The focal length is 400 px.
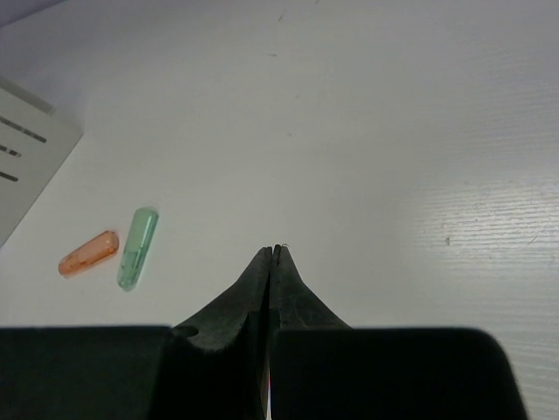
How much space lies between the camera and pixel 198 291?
37.2cm

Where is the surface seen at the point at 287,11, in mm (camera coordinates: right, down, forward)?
(9, -225, 446)

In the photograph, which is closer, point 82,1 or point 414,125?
point 414,125

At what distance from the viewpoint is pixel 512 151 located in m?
0.29

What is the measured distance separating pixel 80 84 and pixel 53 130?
0.11 metres

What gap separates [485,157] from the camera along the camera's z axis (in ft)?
0.97

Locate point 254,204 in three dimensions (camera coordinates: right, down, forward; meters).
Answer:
(-0.023, -0.005, 0.376)

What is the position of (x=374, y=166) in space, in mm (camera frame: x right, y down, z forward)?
(81, -37, 334)

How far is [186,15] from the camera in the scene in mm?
529

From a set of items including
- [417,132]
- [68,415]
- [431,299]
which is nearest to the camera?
[68,415]

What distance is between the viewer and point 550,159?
27.6cm

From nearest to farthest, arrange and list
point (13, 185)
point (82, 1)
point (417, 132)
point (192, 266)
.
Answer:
point (417, 132) < point (192, 266) < point (13, 185) < point (82, 1)

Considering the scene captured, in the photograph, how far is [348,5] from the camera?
1.341ft

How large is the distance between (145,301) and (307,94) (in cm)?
26.1

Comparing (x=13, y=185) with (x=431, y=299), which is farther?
(x=13, y=185)

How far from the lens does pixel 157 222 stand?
42.4 cm

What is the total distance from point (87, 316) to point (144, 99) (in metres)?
0.27

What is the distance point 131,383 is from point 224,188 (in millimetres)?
372

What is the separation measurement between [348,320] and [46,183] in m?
0.45

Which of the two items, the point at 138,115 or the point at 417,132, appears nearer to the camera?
the point at 417,132

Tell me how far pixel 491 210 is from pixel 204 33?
1.305ft

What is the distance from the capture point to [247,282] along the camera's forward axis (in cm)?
10.7

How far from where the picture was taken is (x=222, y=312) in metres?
0.09
